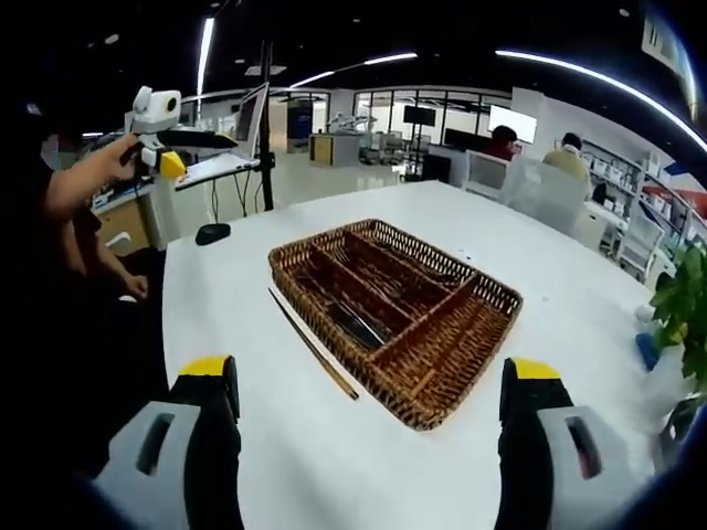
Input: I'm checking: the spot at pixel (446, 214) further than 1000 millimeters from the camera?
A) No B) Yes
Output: A
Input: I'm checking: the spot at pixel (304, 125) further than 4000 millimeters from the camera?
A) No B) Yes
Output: B
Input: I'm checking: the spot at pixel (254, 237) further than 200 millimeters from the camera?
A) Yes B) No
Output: A
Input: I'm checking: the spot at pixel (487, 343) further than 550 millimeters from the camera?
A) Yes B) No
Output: B
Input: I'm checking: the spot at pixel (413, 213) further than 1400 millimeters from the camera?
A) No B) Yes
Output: A
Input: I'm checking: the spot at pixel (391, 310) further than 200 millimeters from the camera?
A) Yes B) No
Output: A
